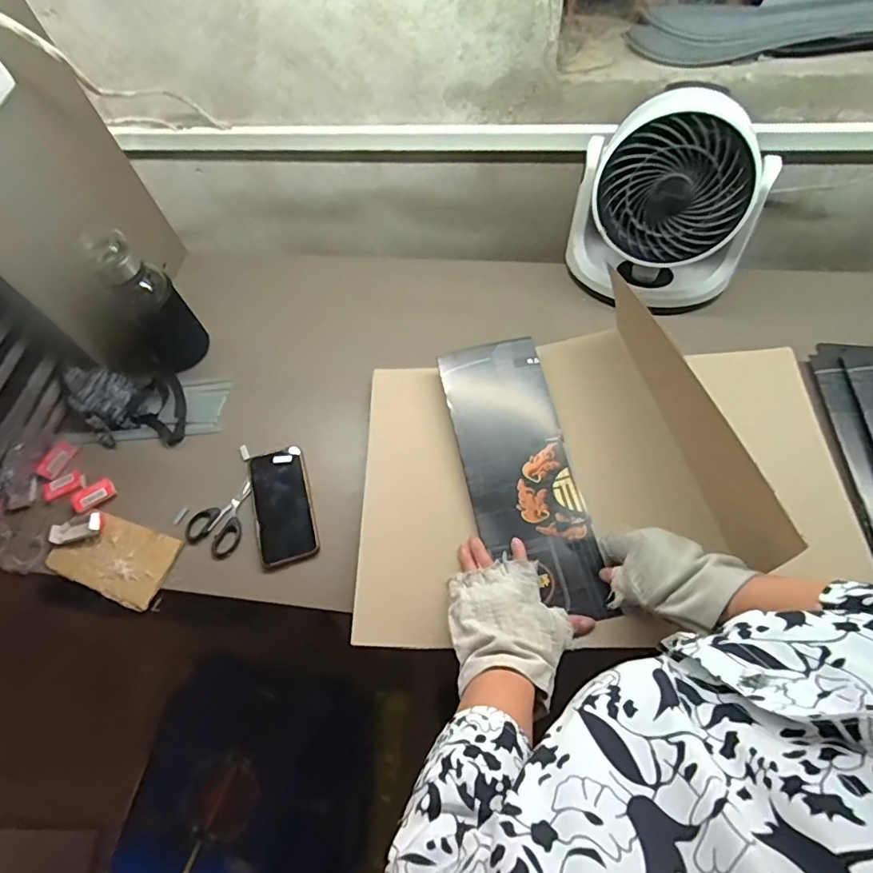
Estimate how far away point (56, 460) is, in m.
0.773
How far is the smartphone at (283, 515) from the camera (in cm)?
71.1
